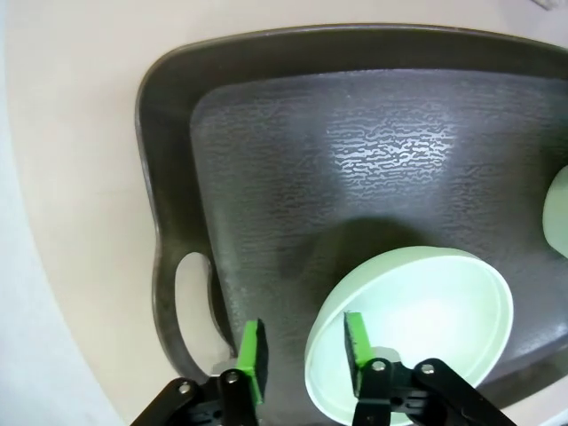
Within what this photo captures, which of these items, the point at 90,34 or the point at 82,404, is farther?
the point at 82,404

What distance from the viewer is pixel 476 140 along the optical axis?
0.554 feet

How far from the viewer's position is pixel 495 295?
148 millimetres

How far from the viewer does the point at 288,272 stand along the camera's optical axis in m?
0.18

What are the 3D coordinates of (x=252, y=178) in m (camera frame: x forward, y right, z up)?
(0.162, -0.013, 0.021)

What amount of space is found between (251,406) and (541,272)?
273 millimetres

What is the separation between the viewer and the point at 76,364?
0.19 m

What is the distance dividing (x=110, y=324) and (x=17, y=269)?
0.08 metres

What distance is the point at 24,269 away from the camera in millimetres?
162

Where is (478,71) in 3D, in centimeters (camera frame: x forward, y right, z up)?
(15.3, 12.0, 8.9)

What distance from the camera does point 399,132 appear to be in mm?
162

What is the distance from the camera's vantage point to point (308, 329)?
0.20m

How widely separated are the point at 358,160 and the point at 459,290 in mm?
95

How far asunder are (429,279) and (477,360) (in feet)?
0.21

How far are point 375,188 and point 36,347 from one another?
262mm

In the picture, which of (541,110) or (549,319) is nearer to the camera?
(541,110)

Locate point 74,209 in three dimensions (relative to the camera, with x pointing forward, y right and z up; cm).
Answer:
(15.6, -11.5, 0.6)

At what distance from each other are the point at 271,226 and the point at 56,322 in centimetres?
16.3

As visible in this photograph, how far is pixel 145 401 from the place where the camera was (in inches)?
7.99

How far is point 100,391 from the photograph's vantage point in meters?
0.20

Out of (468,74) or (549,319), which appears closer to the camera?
(468,74)
